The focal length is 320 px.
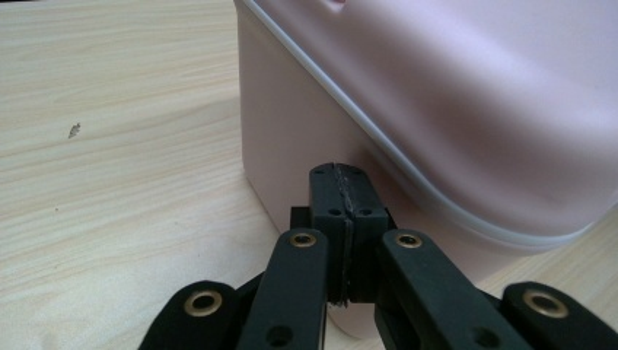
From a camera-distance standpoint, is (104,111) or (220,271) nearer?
(220,271)

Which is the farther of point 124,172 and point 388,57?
point 124,172

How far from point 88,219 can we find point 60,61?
0.177 m

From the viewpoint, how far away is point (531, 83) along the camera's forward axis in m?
0.067

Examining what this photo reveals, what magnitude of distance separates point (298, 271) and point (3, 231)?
21.0 centimetres

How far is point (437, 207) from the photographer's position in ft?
0.262

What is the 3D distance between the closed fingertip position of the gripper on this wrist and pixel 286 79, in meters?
0.052

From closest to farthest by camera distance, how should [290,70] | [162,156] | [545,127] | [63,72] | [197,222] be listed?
[545,127]
[290,70]
[197,222]
[162,156]
[63,72]

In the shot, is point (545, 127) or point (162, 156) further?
point (162, 156)

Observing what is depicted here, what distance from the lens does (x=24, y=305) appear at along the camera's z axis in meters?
0.159

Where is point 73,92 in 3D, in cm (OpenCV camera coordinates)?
(-19.4, -6.8, 25.8)

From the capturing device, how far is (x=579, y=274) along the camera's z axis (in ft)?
0.730

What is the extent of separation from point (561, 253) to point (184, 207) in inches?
10.73

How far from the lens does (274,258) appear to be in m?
0.067

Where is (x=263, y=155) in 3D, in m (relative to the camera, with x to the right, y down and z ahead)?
(-0.027, -0.012, 0.189)

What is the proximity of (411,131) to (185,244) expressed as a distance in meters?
0.160

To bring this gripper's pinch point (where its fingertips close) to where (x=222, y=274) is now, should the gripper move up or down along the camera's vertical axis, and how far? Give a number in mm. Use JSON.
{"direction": "down", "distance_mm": 51}

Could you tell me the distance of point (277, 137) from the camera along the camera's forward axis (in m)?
0.167

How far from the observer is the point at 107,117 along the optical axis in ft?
0.809

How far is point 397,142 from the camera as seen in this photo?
84mm

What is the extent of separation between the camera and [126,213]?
0.199 meters

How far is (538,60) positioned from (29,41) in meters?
0.392

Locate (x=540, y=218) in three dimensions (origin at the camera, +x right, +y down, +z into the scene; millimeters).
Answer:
(55, 10, 75)

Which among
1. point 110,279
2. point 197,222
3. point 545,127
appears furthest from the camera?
point 197,222

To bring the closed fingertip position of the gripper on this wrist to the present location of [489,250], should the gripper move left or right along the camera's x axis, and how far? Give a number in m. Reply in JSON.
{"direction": "right", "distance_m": 0.038}

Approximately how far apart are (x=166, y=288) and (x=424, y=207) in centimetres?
15.2

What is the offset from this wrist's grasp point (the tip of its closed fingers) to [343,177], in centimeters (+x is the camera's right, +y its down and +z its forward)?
(0.1, -0.7, -1.5)
